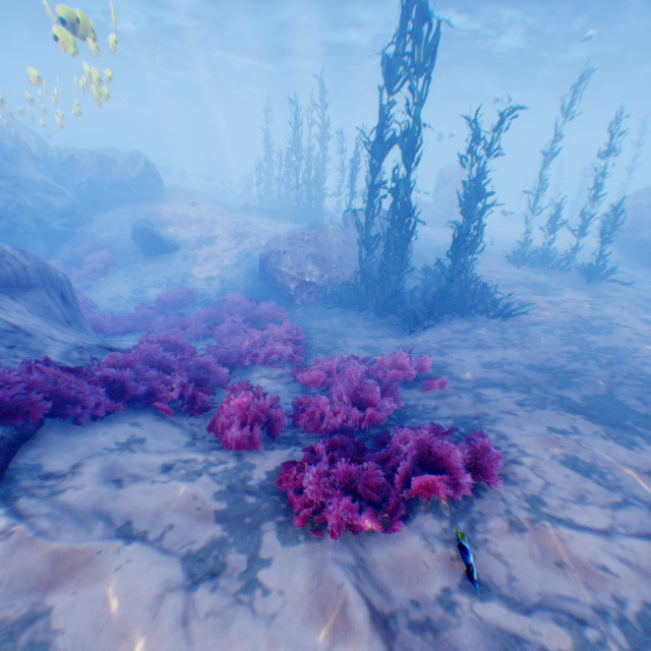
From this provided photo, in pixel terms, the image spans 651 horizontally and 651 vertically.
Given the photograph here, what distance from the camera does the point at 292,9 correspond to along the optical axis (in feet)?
69.3

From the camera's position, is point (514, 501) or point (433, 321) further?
point (433, 321)

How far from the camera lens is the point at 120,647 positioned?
204cm

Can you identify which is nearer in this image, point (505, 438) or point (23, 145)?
point (505, 438)

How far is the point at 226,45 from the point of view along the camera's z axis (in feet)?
91.2

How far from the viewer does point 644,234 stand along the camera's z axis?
15.1 meters

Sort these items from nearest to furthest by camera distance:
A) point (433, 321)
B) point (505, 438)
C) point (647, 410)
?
point (505, 438) < point (647, 410) < point (433, 321)

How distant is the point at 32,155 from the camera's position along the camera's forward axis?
17578mm

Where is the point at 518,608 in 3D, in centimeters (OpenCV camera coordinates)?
(144, 211, 242)

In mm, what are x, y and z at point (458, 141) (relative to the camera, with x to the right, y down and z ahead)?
(29898, -41353, 73312)

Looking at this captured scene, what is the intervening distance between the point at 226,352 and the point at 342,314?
4765 millimetres

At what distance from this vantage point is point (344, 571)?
8.47 ft

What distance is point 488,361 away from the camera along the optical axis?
23.5 feet

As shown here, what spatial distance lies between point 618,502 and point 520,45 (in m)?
32.1

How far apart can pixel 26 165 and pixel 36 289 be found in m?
15.7

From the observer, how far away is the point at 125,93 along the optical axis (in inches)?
1933

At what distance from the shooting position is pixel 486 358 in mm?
7312

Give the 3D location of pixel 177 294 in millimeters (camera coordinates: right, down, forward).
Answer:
(-6049, -1268, 13305)

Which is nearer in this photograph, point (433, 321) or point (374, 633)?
point (374, 633)

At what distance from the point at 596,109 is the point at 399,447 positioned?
2146 inches

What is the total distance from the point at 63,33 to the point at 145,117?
3308 inches

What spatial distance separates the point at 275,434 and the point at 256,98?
5439 cm

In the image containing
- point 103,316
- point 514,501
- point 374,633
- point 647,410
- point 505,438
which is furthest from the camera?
point 103,316
